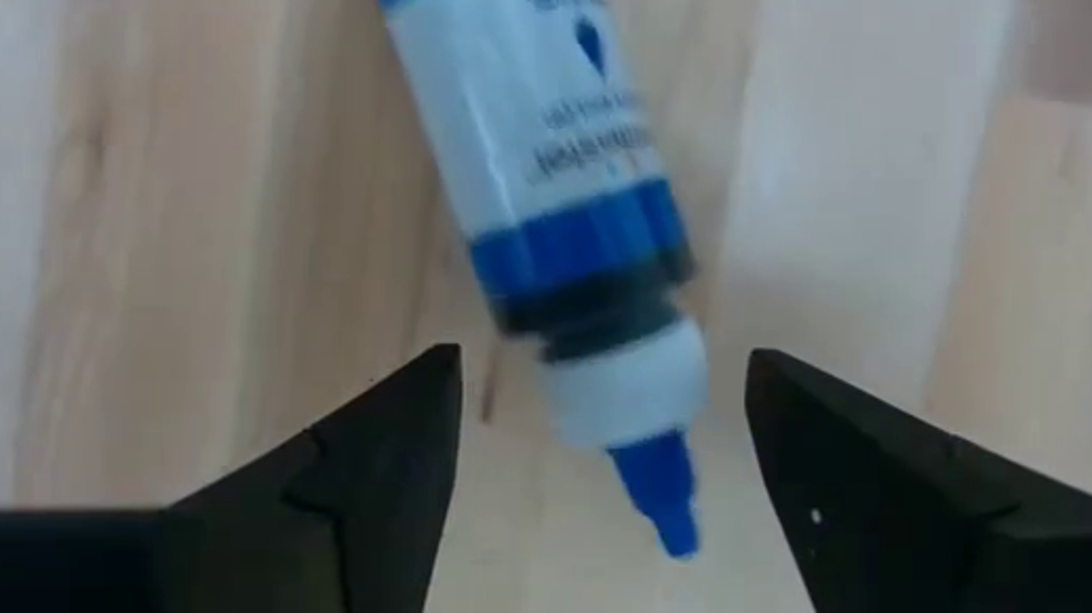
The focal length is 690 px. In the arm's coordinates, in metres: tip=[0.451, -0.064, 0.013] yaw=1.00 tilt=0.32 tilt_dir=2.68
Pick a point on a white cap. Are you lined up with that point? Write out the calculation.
White cap: pixel (622, 392)
Going straight down, the gripper lands at: (609, 375)
Error right in the picture ≈ 0.001 m
Error up in the picture ≈ 0.000 m
Picture right, in the arm's axes = (cos(yaw), sin(yaw)) = (cos(1.00), sin(1.00)) = (0.540, 0.841)
Picture up, in the arm's axes = (-sin(yaw), cos(yaw)) = (-0.841, 0.540)
Move = error right × picture right + error up × picture up = 0.001 × (0.540, 0.841) + 0.000 × (-0.841, 0.540) = (0.001, 0.001) m
Target = tip + move = (0.451, -0.064) + (0.001, 0.001) = (0.452, -0.063) m
Distance to move = √(0.001² + 0.001²) = 0.001 m
Lined up (within 0.02 m)? 0.001 < 0.02, so yes
